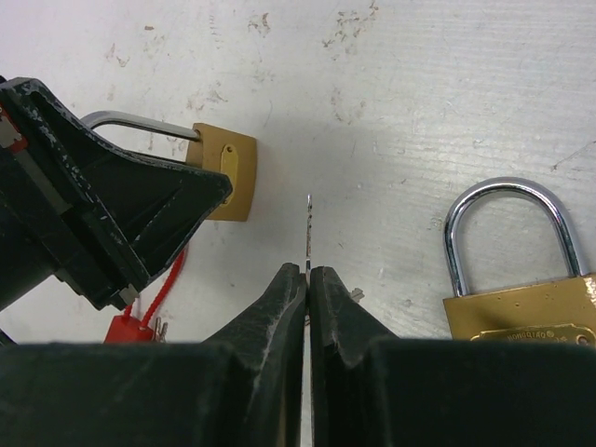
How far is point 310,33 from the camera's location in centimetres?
25.1

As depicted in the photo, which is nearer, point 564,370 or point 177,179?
point 564,370

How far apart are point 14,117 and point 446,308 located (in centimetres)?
19.2

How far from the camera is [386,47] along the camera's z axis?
0.222 m

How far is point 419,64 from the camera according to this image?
21.2 cm

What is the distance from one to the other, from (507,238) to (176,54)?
27.5 centimetres

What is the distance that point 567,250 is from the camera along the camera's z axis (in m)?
0.169

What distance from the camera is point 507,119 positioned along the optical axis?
0.187 metres

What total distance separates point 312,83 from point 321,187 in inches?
2.58

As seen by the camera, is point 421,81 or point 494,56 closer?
point 494,56

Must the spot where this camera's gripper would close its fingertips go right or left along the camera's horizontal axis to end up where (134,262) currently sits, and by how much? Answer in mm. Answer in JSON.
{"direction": "left", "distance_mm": 78}

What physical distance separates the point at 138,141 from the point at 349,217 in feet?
0.685

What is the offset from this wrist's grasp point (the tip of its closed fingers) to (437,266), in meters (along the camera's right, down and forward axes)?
(0.068, 0.004, 0.055)

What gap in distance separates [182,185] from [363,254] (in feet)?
0.344

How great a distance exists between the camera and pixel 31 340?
0.446 meters

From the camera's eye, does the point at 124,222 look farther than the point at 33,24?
No

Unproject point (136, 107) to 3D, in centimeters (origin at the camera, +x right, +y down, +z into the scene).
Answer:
(-13.7, -9.9, 34.8)

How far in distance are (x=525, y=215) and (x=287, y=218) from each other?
0.443ft

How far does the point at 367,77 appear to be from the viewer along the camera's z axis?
22.8 centimetres

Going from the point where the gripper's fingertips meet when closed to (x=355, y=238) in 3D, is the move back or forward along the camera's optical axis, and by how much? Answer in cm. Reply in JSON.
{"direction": "forward", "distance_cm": 8.1}

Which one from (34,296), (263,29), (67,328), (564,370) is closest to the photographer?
(564,370)

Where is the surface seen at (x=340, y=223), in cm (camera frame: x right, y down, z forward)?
(2.5, 0.0, 23.6)

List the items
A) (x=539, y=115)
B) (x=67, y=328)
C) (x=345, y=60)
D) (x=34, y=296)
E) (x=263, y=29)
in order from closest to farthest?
(x=539, y=115), (x=345, y=60), (x=263, y=29), (x=67, y=328), (x=34, y=296)

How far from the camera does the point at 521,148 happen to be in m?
0.184

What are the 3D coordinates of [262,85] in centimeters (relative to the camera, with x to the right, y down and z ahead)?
(-2.4, -9.3, 27.2)

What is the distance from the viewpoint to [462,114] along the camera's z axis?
199 mm

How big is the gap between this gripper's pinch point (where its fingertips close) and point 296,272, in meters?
0.014
